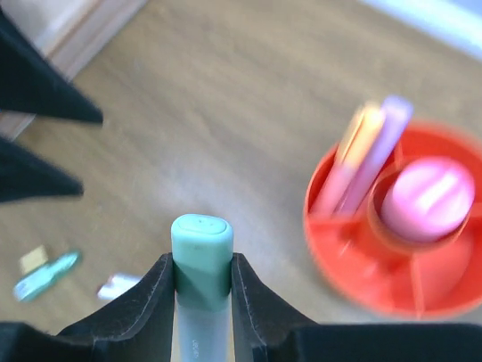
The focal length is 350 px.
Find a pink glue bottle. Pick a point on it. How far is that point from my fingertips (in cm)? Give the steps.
Where the fingertips would meet: pixel (203, 262), depth ≈ 14.9 cm
Pink glue bottle: pixel (428, 202), depth ≈ 19.7 cm
Ahead = object depth − fingertip depth = 19.7 − 14.9 = 4.8 cm
Right of the fingertips ≈ 12.5 cm
Down from the fingertips ≈ -2.7 cm
Straight-line distance = √(ahead² + right² + down²) = √(4.8² + 12.5² + (-2.7)²) = 13.7 cm
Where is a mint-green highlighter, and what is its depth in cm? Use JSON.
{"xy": [202, 238], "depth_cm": 12.8}
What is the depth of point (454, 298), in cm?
26.6
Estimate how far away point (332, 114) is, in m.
0.39
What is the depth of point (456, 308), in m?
0.24
